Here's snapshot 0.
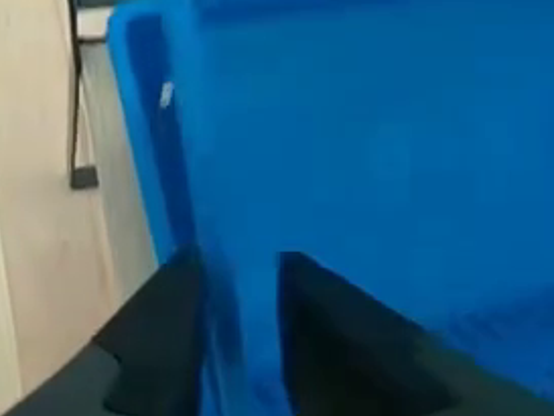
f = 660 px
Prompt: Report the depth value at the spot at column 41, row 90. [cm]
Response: About 33.1 cm

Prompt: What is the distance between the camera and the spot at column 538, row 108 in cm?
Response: About 21.0 cm

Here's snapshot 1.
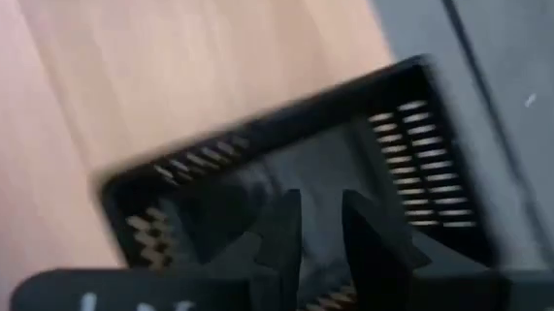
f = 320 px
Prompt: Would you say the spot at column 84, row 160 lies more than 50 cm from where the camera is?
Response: No

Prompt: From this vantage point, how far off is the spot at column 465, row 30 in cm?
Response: About 132.4 cm

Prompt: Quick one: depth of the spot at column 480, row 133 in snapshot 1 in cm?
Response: About 129.0 cm

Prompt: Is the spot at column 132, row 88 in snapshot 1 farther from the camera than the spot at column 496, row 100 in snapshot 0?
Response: Yes

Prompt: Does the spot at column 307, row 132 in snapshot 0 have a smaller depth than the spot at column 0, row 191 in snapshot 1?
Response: Yes

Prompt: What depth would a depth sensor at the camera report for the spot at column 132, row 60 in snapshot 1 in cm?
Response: About 31.1 cm

